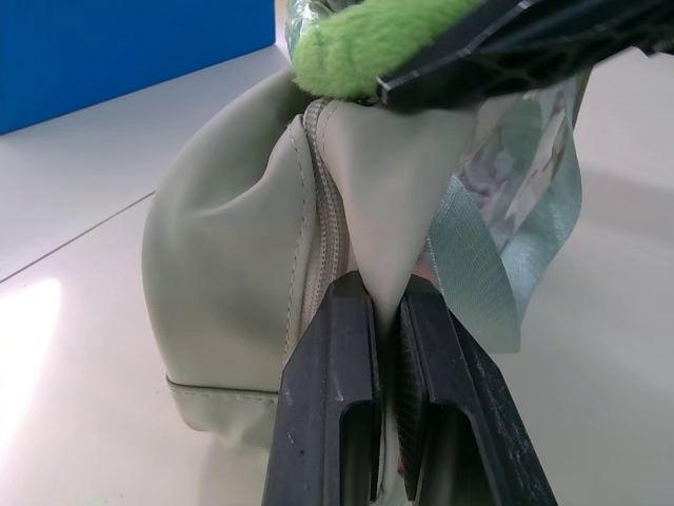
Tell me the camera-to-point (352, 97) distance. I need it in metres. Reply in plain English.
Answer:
The camera sees point (352, 97) at a depth of 0.094 metres.
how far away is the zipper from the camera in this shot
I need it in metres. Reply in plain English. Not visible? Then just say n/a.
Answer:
The distance between the lens and the zipper is 0.099 metres.
